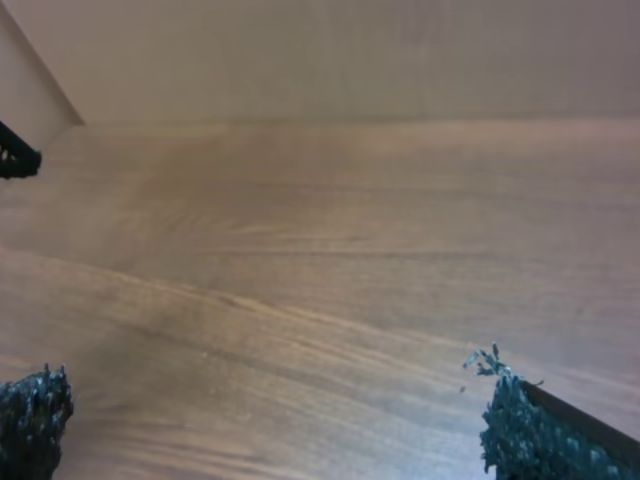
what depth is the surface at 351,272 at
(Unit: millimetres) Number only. 534
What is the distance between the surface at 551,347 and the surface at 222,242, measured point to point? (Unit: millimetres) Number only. 425
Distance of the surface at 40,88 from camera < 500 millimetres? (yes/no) No.
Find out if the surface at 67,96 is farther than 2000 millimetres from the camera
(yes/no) No.
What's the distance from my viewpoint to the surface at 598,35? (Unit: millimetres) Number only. 544
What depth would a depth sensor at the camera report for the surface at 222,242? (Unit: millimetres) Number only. 626
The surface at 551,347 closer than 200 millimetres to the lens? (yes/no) No.
